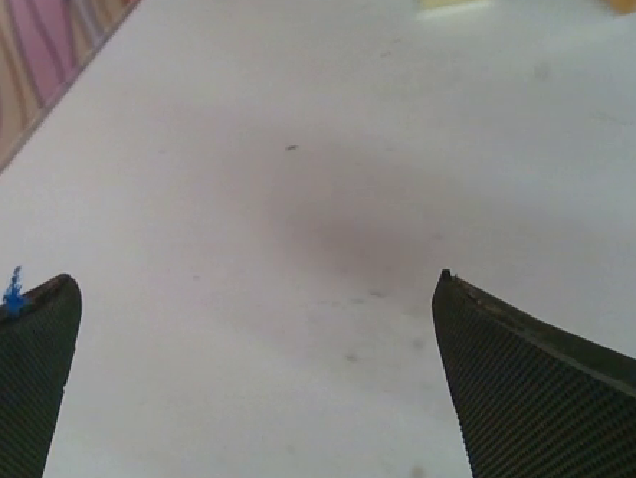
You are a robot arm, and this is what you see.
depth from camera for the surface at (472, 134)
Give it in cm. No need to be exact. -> ~36 cm
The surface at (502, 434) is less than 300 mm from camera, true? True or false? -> true
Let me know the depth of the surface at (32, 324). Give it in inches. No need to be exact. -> ~5 in
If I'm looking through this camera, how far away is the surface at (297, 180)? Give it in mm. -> ~353 mm
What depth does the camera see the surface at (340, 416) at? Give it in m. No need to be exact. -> ~0.29 m
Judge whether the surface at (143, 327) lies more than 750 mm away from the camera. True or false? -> false
